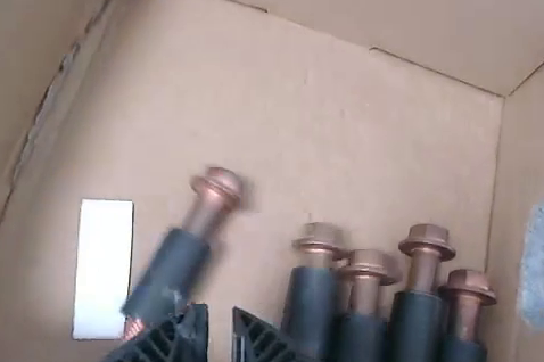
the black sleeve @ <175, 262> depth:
17.8cm
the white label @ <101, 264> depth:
18.4cm
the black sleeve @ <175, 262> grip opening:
1.7cm
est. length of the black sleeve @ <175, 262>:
3.4cm
